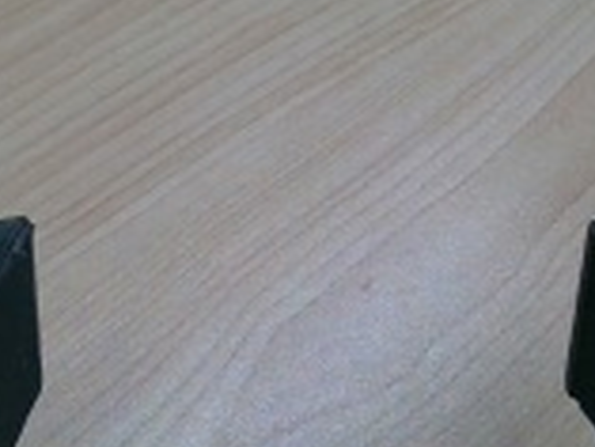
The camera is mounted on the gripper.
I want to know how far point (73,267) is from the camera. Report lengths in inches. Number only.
6.2
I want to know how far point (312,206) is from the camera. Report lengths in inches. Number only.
6.6
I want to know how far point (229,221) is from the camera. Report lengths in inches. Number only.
6.5
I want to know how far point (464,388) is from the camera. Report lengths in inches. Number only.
5.5
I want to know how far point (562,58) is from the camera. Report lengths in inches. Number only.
7.9
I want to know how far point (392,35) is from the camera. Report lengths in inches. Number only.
8.2
